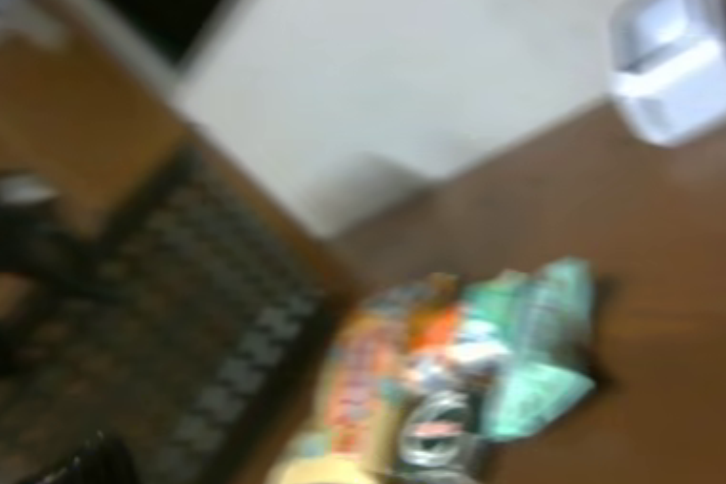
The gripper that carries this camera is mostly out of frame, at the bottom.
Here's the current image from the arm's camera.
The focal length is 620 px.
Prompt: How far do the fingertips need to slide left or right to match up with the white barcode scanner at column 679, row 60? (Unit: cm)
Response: Around 17.2 centimetres right.

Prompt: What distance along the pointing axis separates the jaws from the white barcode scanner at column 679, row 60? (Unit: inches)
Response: 15.6 inches from the fingertips.

